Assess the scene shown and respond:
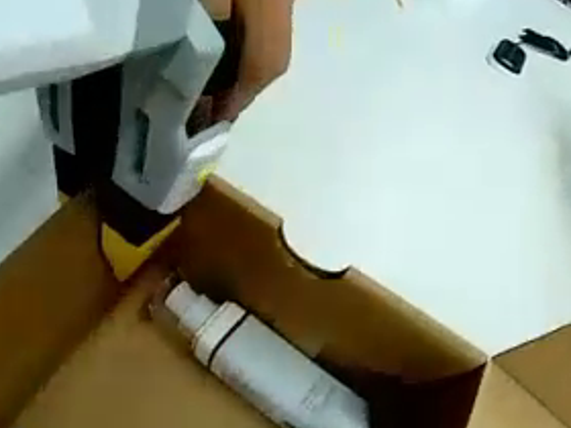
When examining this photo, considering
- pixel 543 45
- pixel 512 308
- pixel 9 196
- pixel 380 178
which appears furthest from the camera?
pixel 543 45

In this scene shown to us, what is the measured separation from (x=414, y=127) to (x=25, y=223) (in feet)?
1.033

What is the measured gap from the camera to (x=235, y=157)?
292 mm

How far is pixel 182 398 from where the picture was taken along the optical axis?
7.29 inches

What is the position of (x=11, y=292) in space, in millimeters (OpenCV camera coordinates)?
(-92, 24, 121)

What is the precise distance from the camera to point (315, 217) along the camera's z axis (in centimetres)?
27.6

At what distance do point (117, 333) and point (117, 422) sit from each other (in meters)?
0.045

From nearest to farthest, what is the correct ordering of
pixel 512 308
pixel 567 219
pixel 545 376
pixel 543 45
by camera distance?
pixel 545 376
pixel 512 308
pixel 567 219
pixel 543 45

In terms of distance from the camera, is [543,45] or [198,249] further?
[543,45]

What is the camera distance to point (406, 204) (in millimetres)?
304

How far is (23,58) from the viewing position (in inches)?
2.32

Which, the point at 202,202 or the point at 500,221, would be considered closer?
the point at 202,202

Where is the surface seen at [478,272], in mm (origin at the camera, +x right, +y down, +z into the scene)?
(137, 39, 283)

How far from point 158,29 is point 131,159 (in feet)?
0.185

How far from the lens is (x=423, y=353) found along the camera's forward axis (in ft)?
0.475

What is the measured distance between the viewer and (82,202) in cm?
14.0

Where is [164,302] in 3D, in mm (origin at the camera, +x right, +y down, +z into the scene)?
(-57, 41, 194)

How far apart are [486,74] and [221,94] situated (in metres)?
0.474

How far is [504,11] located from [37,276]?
0.903 meters

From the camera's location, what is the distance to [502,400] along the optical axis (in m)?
0.126

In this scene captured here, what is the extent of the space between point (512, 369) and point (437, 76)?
380 millimetres

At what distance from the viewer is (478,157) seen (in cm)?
36.4

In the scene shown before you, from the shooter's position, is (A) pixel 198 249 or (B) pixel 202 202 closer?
(B) pixel 202 202
